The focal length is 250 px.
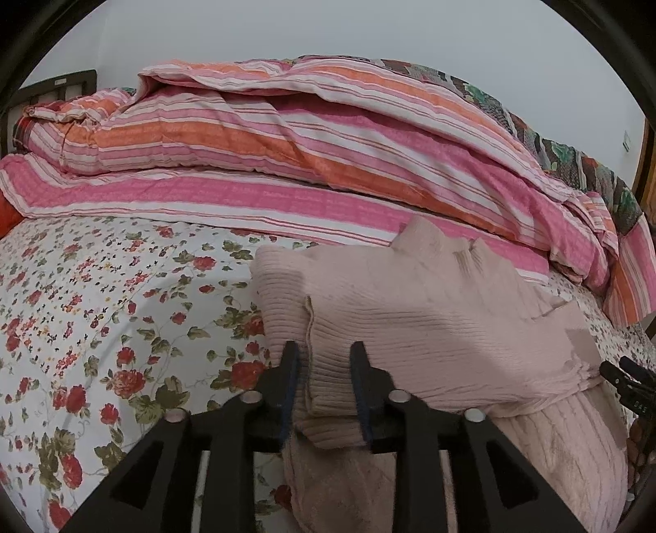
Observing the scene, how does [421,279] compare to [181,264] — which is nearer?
[181,264]

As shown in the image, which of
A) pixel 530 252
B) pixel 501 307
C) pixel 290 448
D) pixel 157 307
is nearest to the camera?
pixel 290 448

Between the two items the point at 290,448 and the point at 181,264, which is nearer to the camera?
the point at 290,448

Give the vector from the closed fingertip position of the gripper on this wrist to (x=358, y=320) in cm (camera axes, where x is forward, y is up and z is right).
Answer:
(1.2, 1.4, 2.0)

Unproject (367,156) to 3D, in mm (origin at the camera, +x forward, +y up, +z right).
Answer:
(277, 157, 54)

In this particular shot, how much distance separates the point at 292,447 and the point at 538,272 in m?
0.45

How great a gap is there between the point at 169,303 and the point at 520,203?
458 millimetres

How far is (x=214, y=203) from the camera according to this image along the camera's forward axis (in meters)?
0.26

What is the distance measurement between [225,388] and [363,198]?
28.1cm

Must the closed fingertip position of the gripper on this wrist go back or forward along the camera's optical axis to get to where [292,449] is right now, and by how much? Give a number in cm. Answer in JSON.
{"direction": "back", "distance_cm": 3.5}

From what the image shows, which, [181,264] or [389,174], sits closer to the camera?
[181,264]

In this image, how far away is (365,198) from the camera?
0.32 metres

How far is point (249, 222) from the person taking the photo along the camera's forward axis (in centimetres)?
25.3

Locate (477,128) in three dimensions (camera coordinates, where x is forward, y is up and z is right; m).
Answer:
(0.255, 0.221, 0.216)

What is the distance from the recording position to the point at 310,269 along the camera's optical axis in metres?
0.17

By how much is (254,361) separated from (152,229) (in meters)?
0.19

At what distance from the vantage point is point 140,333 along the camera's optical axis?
130mm

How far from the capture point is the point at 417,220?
26.3 cm

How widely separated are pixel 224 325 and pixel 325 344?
0.07m

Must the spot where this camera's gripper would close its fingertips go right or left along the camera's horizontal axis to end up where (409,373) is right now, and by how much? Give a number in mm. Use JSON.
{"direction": "right", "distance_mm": 45}

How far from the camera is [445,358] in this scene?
0.436 feet

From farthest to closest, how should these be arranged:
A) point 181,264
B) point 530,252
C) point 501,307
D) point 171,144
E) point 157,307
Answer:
point 530,252, point 171,144, point 501,307, point 181,264, point 157,307

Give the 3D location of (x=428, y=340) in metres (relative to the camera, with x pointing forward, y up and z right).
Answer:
(0.142, -0.033, 0.063)

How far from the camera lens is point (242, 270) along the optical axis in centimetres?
20.0

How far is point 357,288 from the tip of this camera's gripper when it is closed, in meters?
0.06

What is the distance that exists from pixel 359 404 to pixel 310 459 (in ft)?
0.13

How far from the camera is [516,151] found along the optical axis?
0.27m
